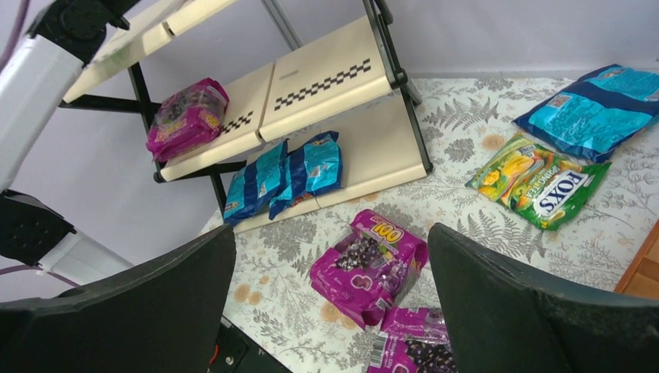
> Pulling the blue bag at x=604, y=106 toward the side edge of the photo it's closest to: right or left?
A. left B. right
B. right
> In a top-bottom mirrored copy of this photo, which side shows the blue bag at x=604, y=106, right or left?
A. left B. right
B. right
